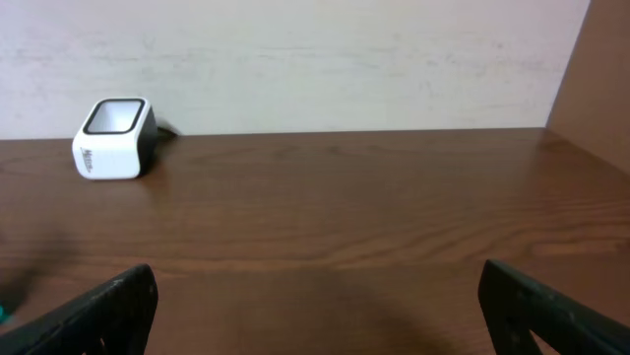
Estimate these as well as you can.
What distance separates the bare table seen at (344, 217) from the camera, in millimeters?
Around 384mm.
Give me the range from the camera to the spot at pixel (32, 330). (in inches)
Around 2in.
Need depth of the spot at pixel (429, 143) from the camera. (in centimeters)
Around 56cm.
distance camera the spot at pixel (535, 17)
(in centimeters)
Around 52cm.
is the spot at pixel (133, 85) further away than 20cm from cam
Yes.
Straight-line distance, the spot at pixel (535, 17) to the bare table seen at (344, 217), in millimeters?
Around 475mm.
